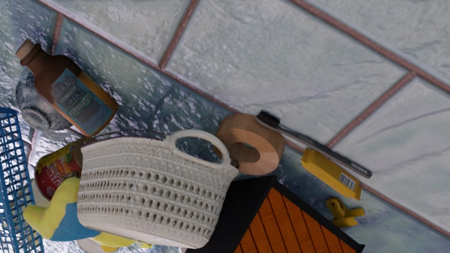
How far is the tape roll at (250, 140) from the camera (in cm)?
80.6
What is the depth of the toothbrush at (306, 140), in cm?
76.3
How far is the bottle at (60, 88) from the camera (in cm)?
84.0
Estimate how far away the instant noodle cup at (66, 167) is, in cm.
100.3
